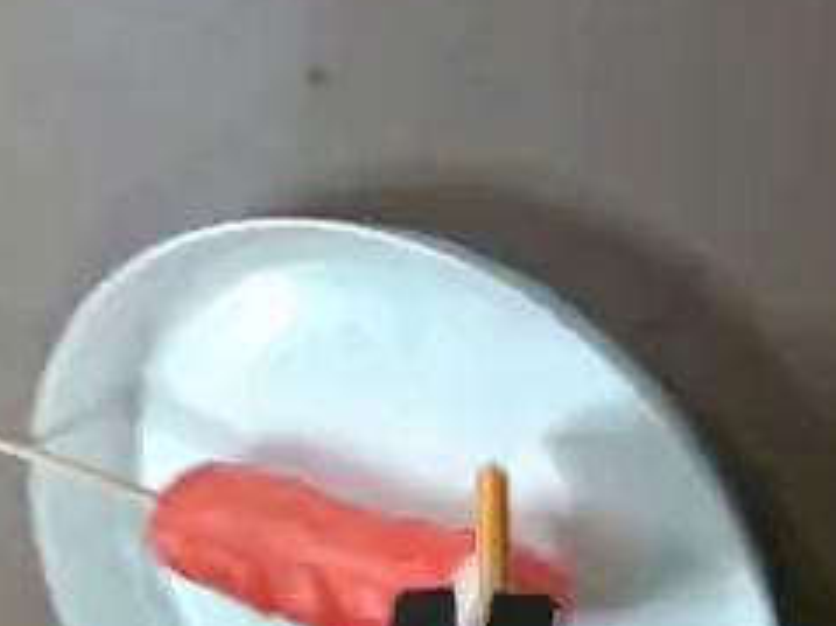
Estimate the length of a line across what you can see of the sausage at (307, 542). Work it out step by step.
Physical size ≈ 2.7 cm
Edges: (285, 617), (324, 490)
Size in pixels = sqrt((324 - 285)^2 + (617 - 490)^2) = 133 px
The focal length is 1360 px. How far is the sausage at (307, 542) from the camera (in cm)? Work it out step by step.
Distance = focal length * physical size / size in pixels = 1360 * 2.7 / 133 = 27.6 cm
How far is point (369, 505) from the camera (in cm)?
29.8
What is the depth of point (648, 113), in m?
0.249
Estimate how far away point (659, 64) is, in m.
0.245
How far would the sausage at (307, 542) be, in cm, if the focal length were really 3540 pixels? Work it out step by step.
Distance = focal length * physical size / size in pixels = 3540 * 2.7 / 133 = 71.9 cm
